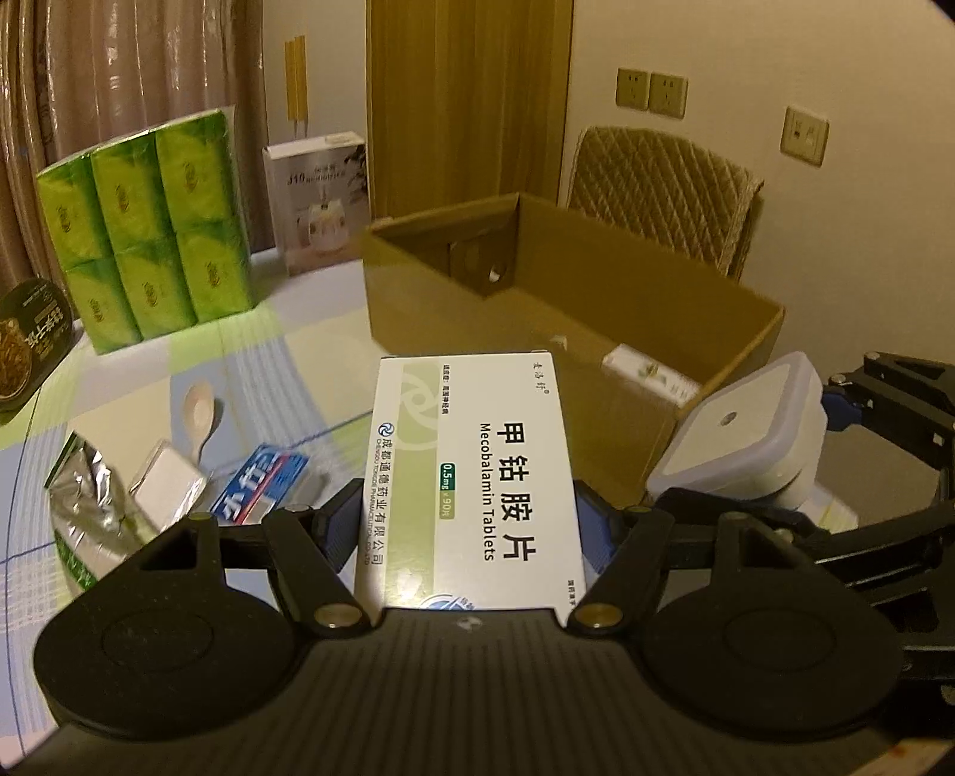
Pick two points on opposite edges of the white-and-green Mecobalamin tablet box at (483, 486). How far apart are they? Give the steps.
Actual size ≈ 6.8 cm
Edges: (365, 484), (574, 488)
Size in the image = √((574 - 365)² + (488 - 484)²) = 209 px
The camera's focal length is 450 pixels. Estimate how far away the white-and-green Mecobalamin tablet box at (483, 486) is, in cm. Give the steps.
Distance from the camera = focal length · actual size / size in the image = 450 · 6.8 / 209 = 14.6 cm
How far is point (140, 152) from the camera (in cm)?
33.9
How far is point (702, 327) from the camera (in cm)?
38.1
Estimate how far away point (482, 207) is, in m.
0.47
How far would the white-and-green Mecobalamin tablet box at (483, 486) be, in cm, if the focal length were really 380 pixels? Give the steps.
Distance from the camera = focal length · actual size / size in the image = 380 · 6.8 / 209 = 12.4 cm
